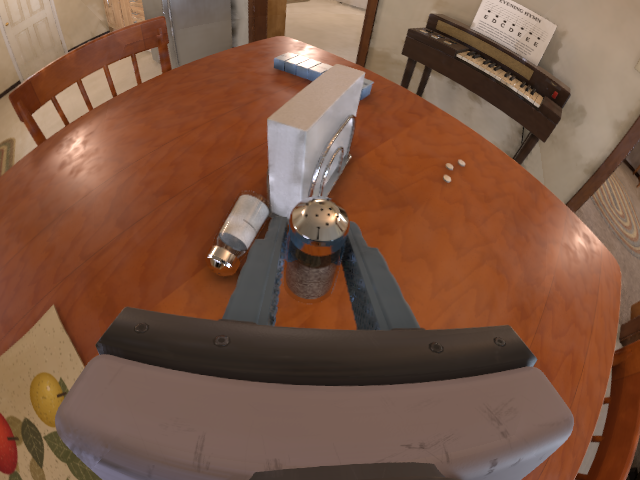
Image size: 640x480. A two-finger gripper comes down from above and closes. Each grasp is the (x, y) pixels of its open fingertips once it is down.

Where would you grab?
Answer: [[203, 252], [244, 284]]

